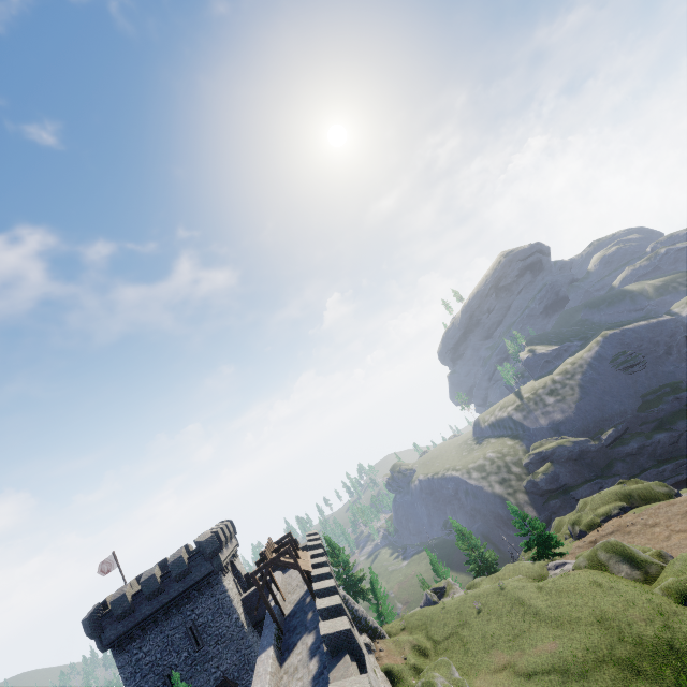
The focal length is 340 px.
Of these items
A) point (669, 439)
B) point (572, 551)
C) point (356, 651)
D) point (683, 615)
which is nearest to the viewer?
point (356, 651)

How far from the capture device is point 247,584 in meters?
37.3

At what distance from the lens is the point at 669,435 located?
7512cm

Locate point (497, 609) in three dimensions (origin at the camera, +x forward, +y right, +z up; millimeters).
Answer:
(32219, 14448, -24919)

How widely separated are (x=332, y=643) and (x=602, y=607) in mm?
23723

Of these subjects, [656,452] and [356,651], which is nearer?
[356,651]

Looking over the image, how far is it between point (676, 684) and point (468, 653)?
1478cm

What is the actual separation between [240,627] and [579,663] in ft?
87.1

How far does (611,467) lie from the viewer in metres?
77.2

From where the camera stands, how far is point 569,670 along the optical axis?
2317cm

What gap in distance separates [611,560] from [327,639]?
2919 centimetres

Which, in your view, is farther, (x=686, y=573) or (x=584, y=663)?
(x=686, y=573)

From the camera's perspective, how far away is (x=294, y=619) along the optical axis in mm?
23812

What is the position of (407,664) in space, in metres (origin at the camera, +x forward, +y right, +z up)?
(29.73, 5.53, -27.83)

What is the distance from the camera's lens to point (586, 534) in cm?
4844

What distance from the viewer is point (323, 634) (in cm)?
1495

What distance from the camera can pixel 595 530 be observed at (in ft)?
155

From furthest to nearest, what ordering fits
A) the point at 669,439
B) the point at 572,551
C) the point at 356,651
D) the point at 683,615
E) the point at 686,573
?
the point at 669,439, the point at 572,551, the point at 686,573, the point at 683,615, the point at 356,651

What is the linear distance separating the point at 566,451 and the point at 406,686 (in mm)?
69569

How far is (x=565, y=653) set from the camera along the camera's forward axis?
24.3 m

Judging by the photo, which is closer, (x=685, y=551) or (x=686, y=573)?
(x=686, y=573)

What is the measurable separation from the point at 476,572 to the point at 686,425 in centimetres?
6314

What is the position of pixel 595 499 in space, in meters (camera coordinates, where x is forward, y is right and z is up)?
(51.34, 37.63, -23.35)
